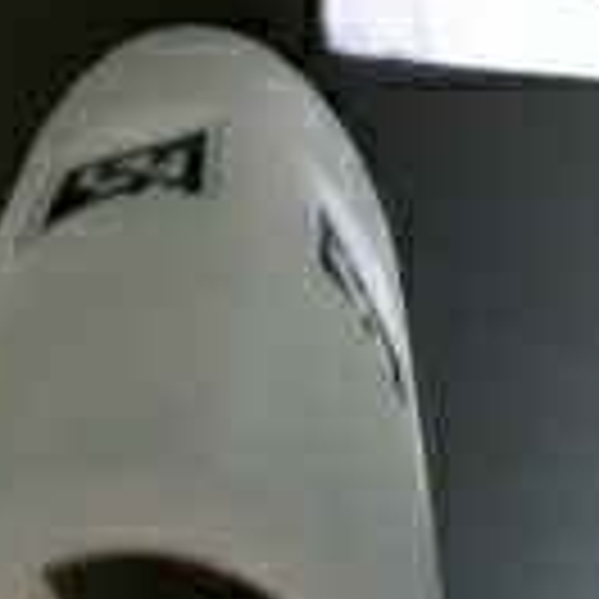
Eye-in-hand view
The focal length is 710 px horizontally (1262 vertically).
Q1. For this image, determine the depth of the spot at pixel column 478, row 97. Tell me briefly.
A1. About 15.4 cm.

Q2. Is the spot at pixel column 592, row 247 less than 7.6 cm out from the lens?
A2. Nope.

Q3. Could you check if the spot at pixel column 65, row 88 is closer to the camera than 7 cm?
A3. Nope.

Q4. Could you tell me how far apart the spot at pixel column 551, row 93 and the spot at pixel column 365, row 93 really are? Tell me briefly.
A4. Straight line: 4.1 cm.

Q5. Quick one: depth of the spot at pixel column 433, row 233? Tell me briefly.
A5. 15.8 cm or so.

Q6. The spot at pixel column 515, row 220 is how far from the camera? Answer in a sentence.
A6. It's about 15.6 cm away.

